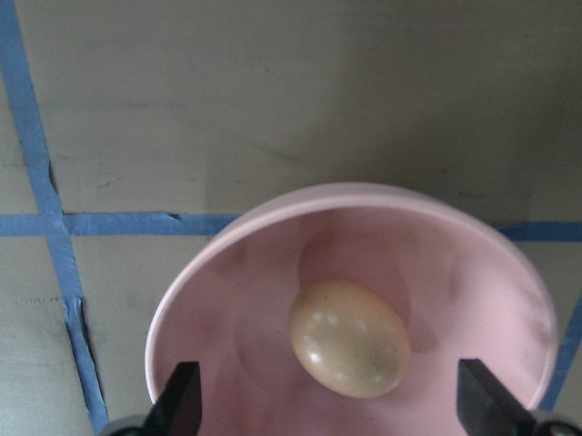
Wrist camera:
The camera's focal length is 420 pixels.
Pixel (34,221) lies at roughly 0.17 m from the camera.
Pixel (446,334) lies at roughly 0.17 m from the camera.
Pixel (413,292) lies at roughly 0.18 m from the camera.
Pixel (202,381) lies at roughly 0.16 m from the camera.
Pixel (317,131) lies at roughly 0.16 m from the camera.
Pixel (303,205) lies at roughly 0.11 m from the camera.
